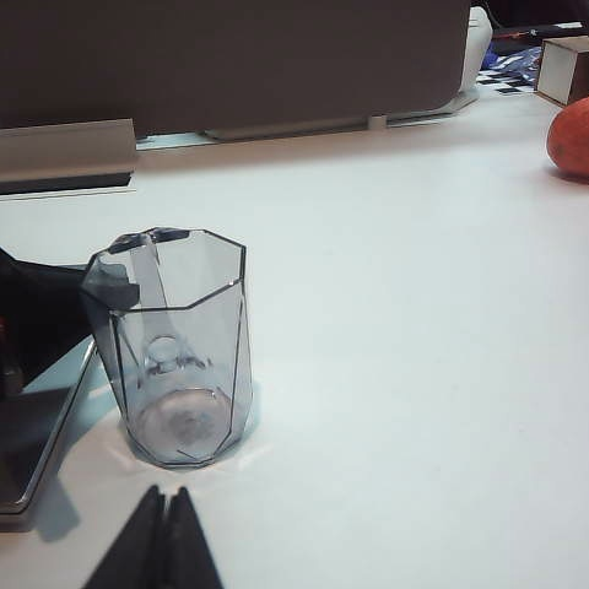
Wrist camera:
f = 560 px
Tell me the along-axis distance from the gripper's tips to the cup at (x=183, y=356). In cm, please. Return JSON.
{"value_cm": 13.0}
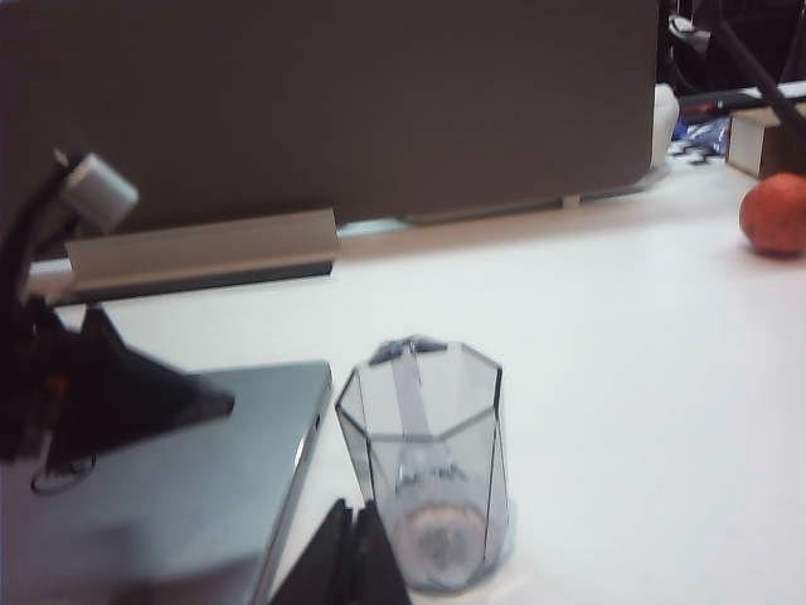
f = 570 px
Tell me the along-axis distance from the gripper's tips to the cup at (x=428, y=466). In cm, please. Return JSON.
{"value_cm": 12.4}
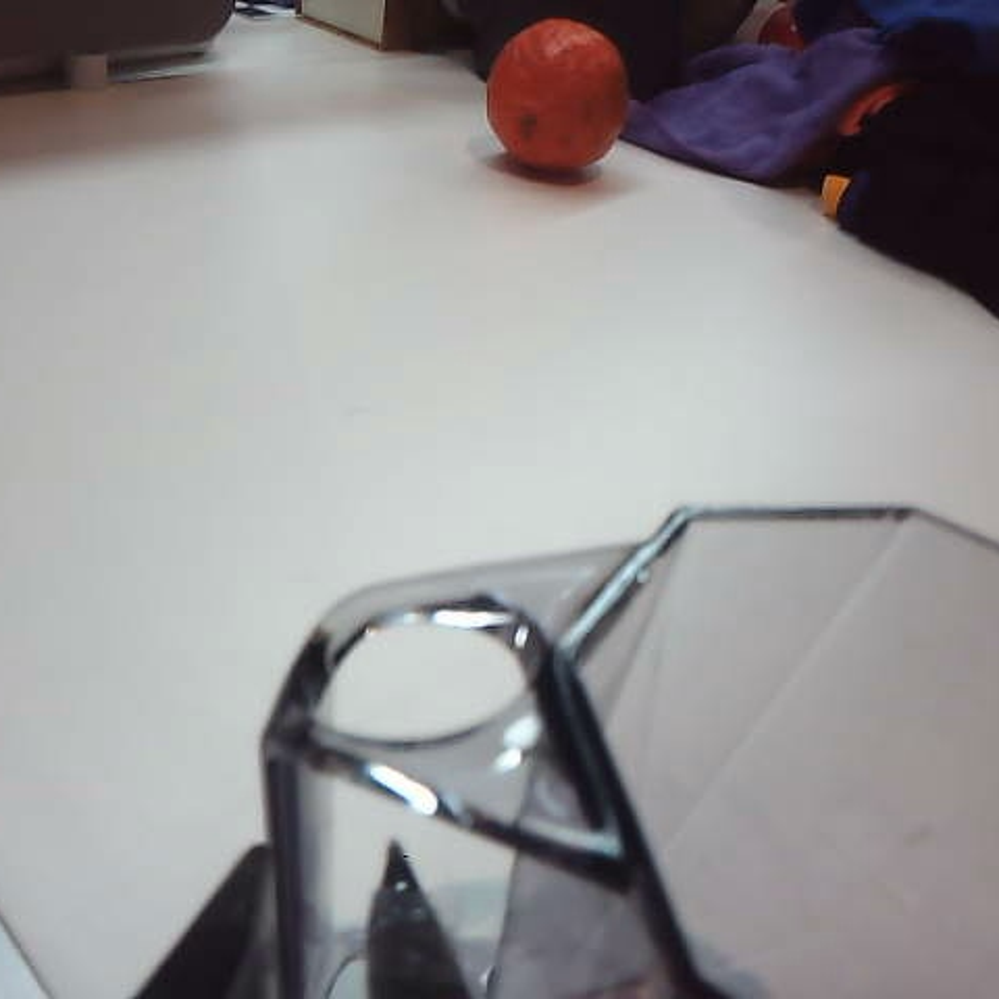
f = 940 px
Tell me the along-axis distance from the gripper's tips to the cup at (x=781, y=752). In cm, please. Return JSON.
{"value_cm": 10.2}
